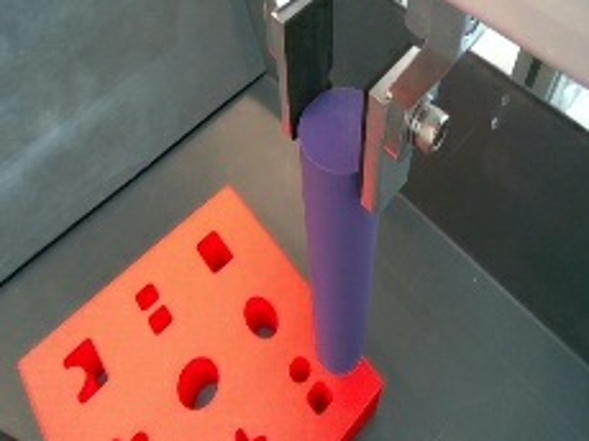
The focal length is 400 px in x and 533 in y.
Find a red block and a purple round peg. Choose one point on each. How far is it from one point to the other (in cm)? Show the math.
Red block: pixel (157, 403), depth ≈ 33.6 cm
Purple round peg: pixel (341, 232), depth ≈ 15.8 cm
Gap in the image plane ≈ 18.2 cm
Depth gap = 33.6 − 15.8 = 17.8 cm
Distance = √(gap in the image plane² + depth gap²) = √(18.2² + 17.8²) = 25.5 cm
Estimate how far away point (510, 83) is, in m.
0.321
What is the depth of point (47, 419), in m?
0.330
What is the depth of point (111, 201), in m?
0.493
